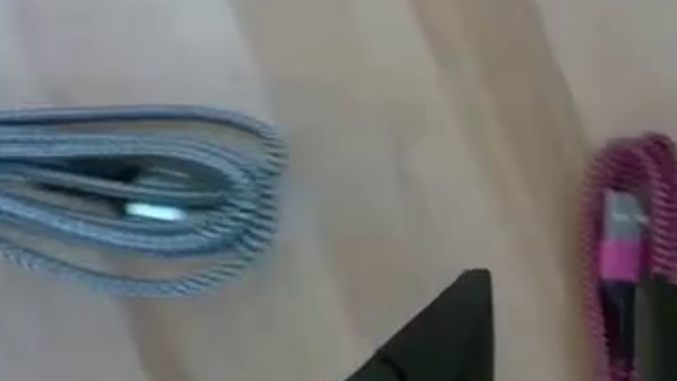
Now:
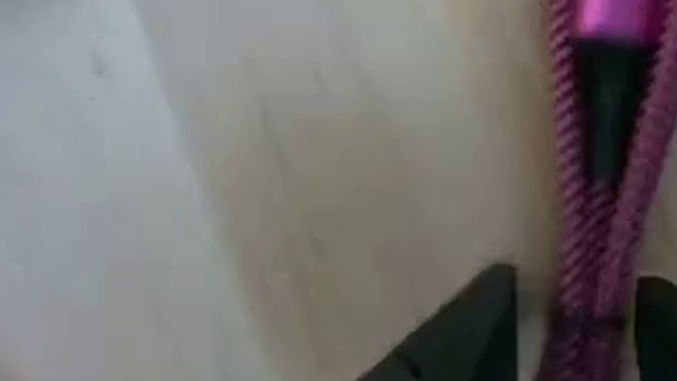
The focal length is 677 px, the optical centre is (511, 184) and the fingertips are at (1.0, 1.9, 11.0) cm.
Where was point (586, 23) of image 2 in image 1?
[603, 274]
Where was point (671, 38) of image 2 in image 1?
[657, 275]
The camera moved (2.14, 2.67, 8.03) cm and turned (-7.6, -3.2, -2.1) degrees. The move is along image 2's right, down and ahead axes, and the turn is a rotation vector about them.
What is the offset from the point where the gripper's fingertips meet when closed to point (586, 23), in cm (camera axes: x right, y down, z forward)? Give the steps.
Same point in image 1: (603, 274)
Lens distortion: small
With the camera's turn undone = (603, 274) rotated by (7.6, 3.2, 2.1) degrees = (639, 188)
Parallax in y = 188 - 23 = 165 px
Pixels from centre = 188 - 184 = 4 px
Depth = (focal length * move down - pixels from centre * move ahead) / parallax = (677 * 2.67 - 4 * 8.03) / 165 = (1807.59 - 32.12) / 165 = 1775.47 / 165 = 10.8 cm
Right of the camera = (x - centre x) * depth / focal length = (586 - 511) * 10.8 / 677 = 1.2 cm
Down from the camera = (y - centre y) * depth / focal length = (23 - 184) * 10.8 / 677 = -2.6 cm
Offset = (right, down, depth) - fingertips = (1.2, -2.6, 10.8) - (1.0, 1.9, 11.0) = (0.2, -4.5, -0.2) cm
Is that point where the fingertips would close? no
